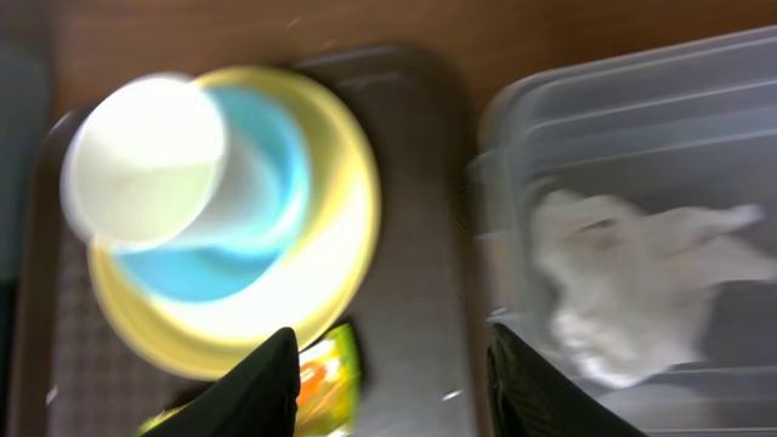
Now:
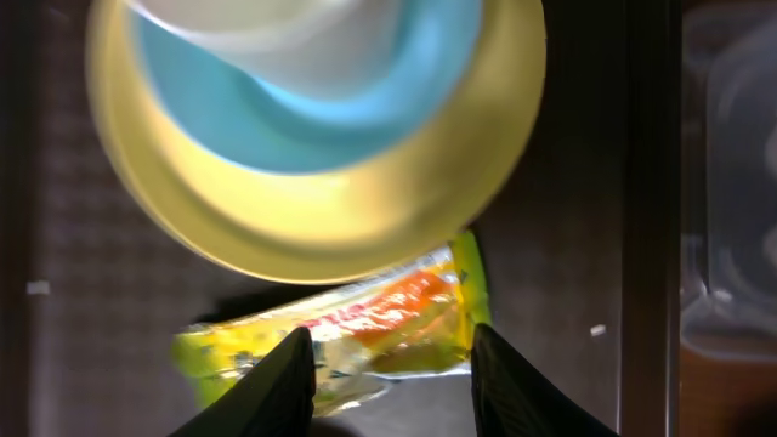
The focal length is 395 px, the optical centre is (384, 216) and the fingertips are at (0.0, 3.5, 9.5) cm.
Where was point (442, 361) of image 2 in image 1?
[327, 428]
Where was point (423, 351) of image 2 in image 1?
[316, 422]
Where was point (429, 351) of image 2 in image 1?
[320, 422]
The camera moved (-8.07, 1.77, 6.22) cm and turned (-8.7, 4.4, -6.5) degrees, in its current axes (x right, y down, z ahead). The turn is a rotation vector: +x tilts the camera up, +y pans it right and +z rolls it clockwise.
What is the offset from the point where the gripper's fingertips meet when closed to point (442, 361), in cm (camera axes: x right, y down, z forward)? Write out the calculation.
In image 1: (327, 428)
Lens distortion: small
Corrected for the turn = (327, 428) rotated by (8.7, -4.4, 6.5) degrees = (281, 350)
Disparity in x = 281 - 442 = -161 px
Pixels from centre = 281 - 384 = -103 px
Depth = (focal length * move right - pixels from centre * move ahead) / disparity = (395 * (-8.07) - (-103) * 6.22) / (-161) = (-3187.65 - (-640.66)) / (-161) = -2546.99 / (-161) = 15.8 cm
Right of the camera = (x - centre x) * depth / focal length = (442 - 384) * 15.8 / 395 = 2.3 cm
Down from the camera = (y - centre y) * depth / focal length = (361 - 216) * 15.8 / 395 = 5.8 cm
From the fingertips = (right, down, depth) - fingertips = (2.3, 5.8, 15.8) - (0.0, 3.5, 9.5) = (2.3, 2.3, 6.3) cm
If I closed now, would that point be between the fingertips? no
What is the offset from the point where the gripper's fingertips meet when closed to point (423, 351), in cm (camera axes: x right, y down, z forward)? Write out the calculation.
In image 1: (316, 422)
Lens distortion: small
Corrected for the turn = (316, 422) rotated by (8.7, -4.4, 6.5) degrees = (271, 344)
Disparity in x = 271 - 423 = -152 px
Pixels from centre = 271 - 384 = -113 px
Depth = (focal length * move right - pixels from centre * move ahead) / disparity = (395 * (-8.07) - (-113) * 6.22) / (-152) = (-3187.65 - (-702.86)) / (-152) = -2484.79 / (-152) = 16.3 cm
Right of the camera = (x - centre x) * depth / focal length = (423 - 384) * 16.3 / 395 = 1.6 cm
Down from the camera = (y - centre y) * depth / focal length = (351 - 216) * 16.3 / 395 = 5.6 cm
From the fingertips = (right, down, depth) - fingertips = (1.6, 5.6, 16.3) - (0.0, 3.5, 9.5) = (1.6, 2.1, 6.8) cm
If I closed now, would that point be between the fingertips? no
